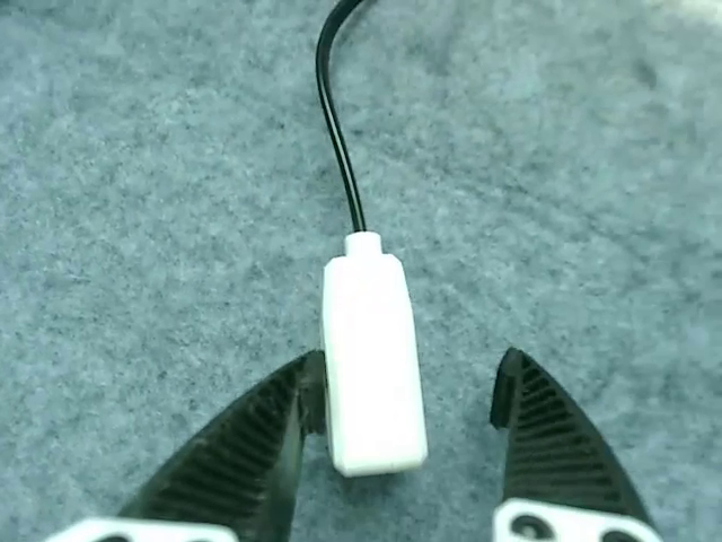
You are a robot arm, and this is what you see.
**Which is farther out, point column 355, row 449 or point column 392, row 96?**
point column 392, row 96

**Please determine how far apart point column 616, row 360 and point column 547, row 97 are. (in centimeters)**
approx. 7.3 cm

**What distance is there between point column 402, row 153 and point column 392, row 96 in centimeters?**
approx. 1.8 cm

